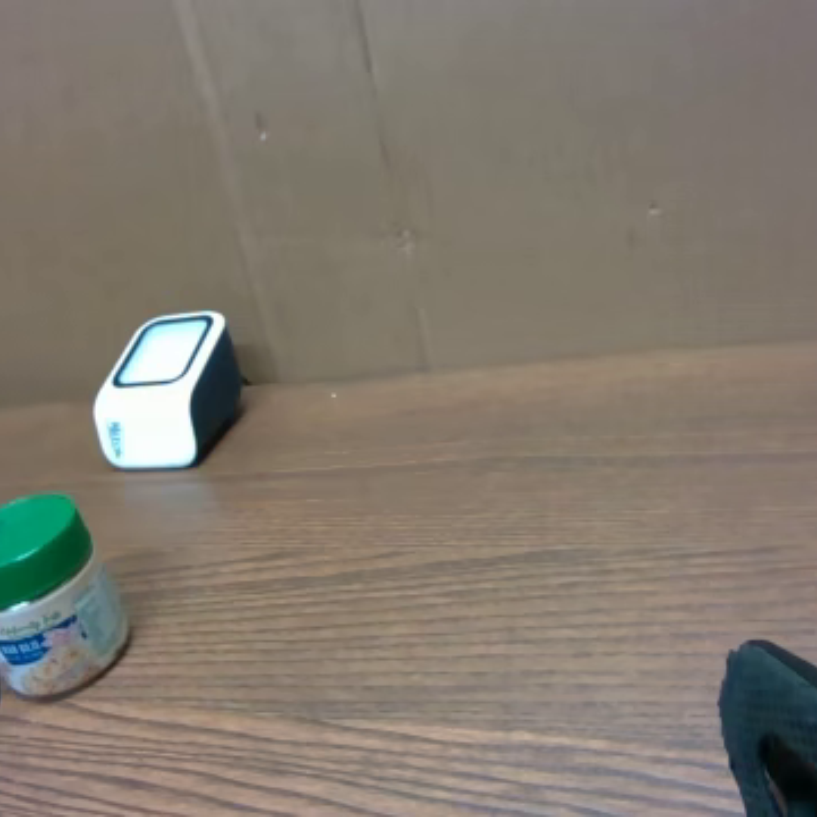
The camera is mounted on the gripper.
Question: A time-of-flight sensor at the camera times light round trips. Which gives the shorter round trip: the white barcode scanner or the green-lidded jar?
Answer: the green-lidded jar

Question: Suppose someone insists the green-lidded jar is not farther from the camera than the white barcode scanner. Are they right or wrong?
Answer: right

